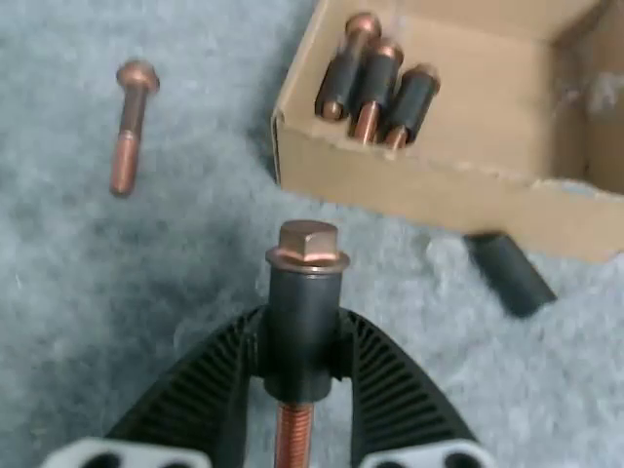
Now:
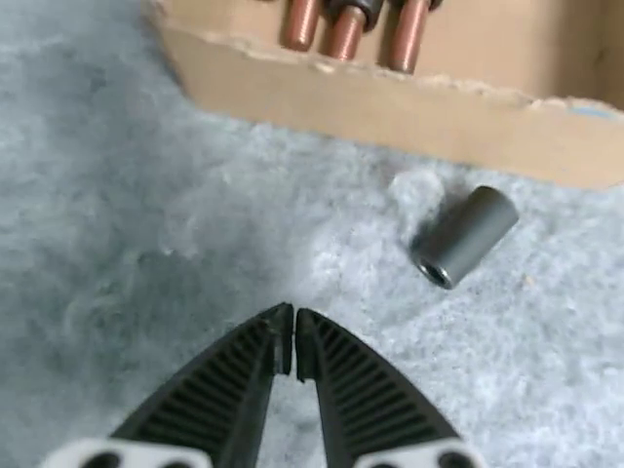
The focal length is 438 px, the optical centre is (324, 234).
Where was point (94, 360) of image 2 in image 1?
hidden
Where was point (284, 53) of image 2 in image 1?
[360, 146]
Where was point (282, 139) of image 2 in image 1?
[343, 216]
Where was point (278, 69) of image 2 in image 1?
[353, 157]
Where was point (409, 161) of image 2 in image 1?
[441, 235]
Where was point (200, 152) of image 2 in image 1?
[281, 221]
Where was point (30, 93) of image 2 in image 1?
[160, 174]
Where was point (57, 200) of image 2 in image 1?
[172, 249]
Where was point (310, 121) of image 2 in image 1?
[367, 200]
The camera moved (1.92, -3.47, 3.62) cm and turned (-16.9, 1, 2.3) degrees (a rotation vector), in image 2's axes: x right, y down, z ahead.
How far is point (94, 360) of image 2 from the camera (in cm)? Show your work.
Same point in image 1: hidden, so can't triangulate
Depth ≈ 13.8 cm
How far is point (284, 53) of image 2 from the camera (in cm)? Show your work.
Same point in image 1: (360, 146)
Lens distortion: small
Without the rotation = (360, 146) rotated by (16.9, -1, -2.3) degrees = (349, -3)
Parallax in x = 349 - 284 = 65 px
Pixels from centre = 349 - 324 = 25 px
Depth = (focal length * move right - pixels from centre * move ahead) / parallax = (438 * 1.92 - 25 * 3.62) / 65 = (840.96 - 90.5) / 65 = 750.46 / 65 = 11.5 cm
